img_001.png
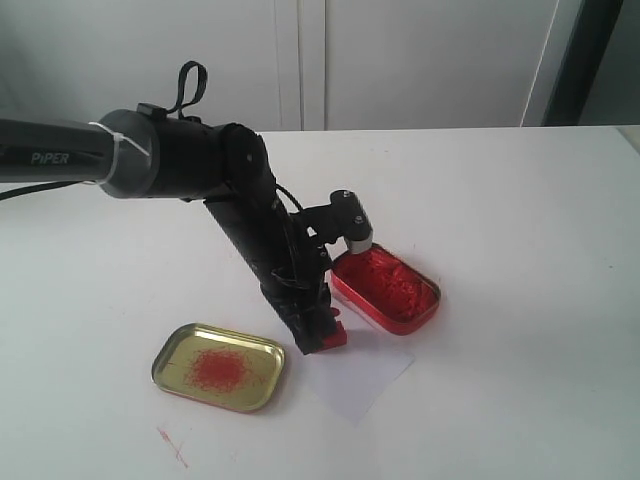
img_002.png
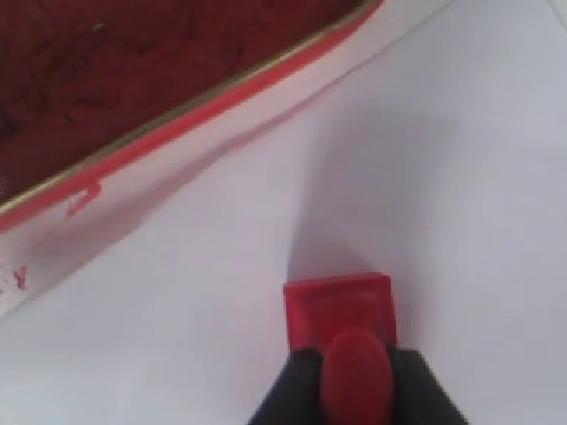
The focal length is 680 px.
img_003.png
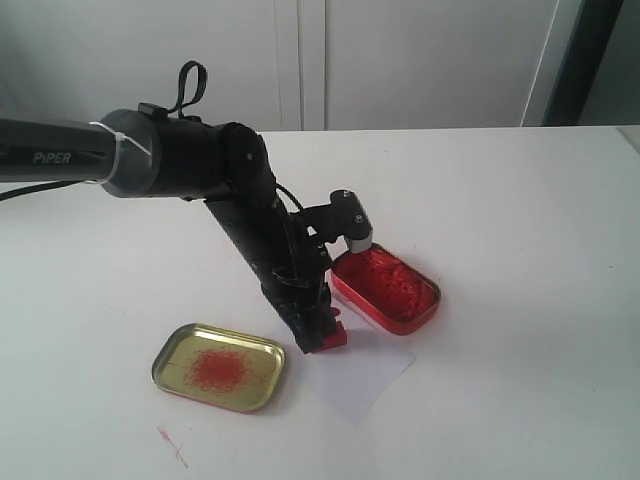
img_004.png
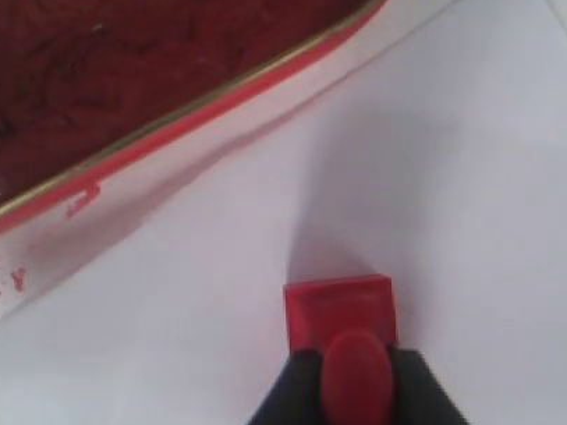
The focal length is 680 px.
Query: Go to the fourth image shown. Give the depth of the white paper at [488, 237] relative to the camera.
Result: 5.7 inches
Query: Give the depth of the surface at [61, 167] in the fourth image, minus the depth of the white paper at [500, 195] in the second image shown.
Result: -0.9 inches
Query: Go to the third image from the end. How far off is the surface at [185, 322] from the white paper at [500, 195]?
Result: 2.9 inches
